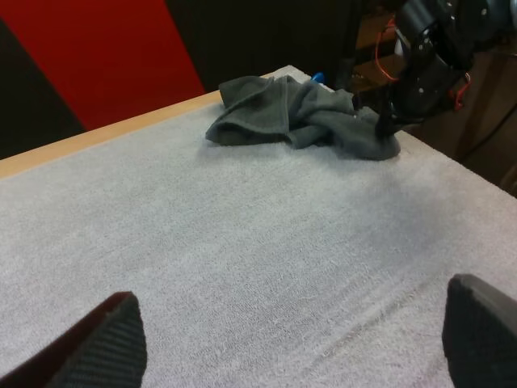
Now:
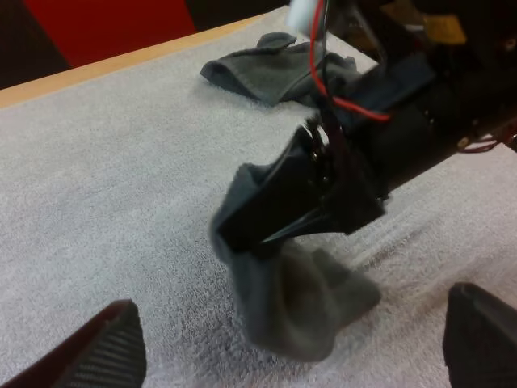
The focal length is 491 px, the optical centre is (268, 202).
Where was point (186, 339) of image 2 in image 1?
out of view
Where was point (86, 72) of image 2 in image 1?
[99, 135]
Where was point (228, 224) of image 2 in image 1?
moved
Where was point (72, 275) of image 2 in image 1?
hidden
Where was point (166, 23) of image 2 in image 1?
[175, 83]
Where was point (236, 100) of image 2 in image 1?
[243, 157]
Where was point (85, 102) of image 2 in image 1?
[98, 164]
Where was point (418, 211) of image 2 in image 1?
[426, 262]
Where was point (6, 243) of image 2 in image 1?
[21, 305]
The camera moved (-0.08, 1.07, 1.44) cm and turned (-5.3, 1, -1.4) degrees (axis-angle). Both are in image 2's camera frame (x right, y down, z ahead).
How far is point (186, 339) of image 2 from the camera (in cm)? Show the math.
Same point in image 1: out of view, so can't triangulate
Depth ≈ 44.5 cm
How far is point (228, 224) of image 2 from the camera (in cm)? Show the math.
Same point in image 1: it moved, so can't triangulate
Depth ≈ 28.1 cm
